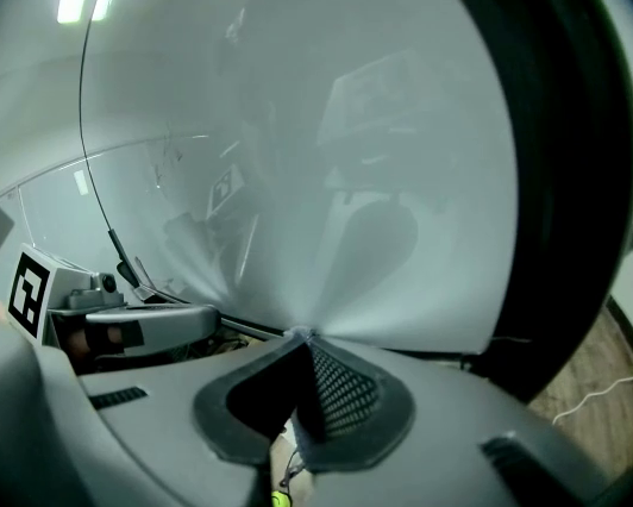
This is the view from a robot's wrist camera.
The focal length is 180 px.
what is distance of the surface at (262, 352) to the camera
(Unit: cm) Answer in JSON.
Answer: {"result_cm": 8.2}
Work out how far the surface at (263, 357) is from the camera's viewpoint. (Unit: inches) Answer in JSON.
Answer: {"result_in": 3.0}
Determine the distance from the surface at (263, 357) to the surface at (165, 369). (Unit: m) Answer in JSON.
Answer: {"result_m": 0.043}
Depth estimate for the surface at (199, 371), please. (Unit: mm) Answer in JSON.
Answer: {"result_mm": 56}
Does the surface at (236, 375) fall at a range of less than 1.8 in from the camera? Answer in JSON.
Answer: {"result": false}
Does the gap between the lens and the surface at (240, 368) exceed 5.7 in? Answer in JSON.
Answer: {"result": false}
